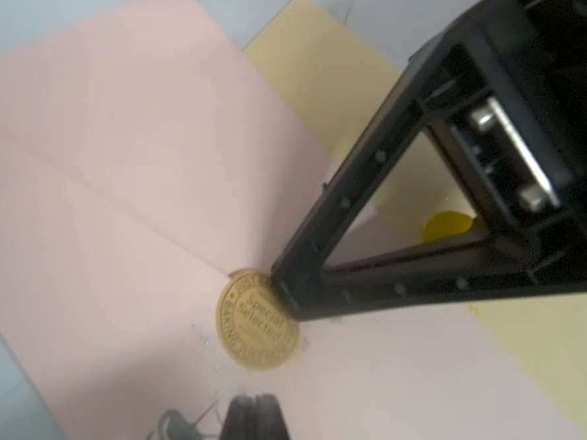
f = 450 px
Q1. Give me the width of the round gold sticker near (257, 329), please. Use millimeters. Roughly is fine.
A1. 20

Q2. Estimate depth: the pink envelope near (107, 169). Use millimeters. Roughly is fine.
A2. 135

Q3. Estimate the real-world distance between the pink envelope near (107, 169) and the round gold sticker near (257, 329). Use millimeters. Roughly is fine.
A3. 63

